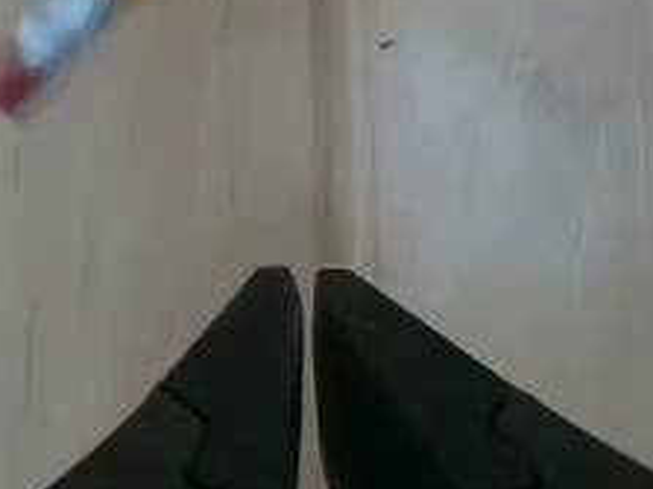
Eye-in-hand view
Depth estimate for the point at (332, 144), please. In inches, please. The camera is separated from the point at (332, 144) by 5.2 in.
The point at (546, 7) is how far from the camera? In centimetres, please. The point at (546, 7) sits 13.5 cm from the camera.
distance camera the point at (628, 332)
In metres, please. The depth of the point at (628, 332) is 0.136 m.
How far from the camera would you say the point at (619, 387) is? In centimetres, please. The distance from the camera to the point at (619, 387) is 13.5 cm.
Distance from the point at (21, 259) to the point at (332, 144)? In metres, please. The distance separating the point at (332, 144) and the point at (21, 259) is roughly 0.047 m.
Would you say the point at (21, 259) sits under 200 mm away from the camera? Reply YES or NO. YES.
